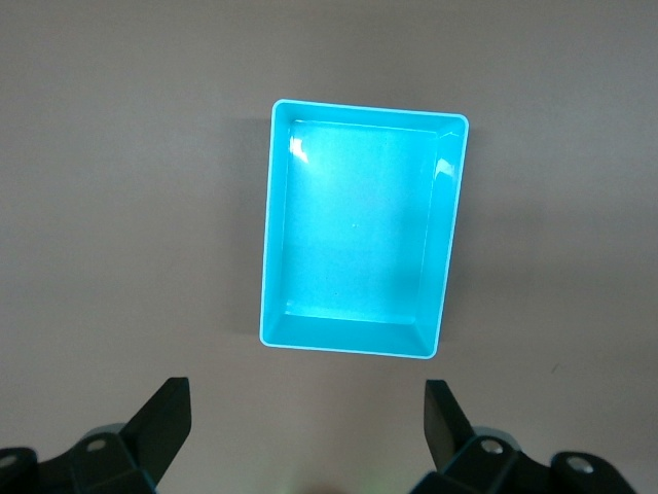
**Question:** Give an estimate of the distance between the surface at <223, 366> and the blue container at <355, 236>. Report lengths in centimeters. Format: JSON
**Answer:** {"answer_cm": 30.4}

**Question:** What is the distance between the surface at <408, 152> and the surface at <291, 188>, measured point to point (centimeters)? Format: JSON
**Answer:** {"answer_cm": 18.3}

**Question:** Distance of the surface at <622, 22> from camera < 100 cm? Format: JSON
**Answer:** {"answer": true}

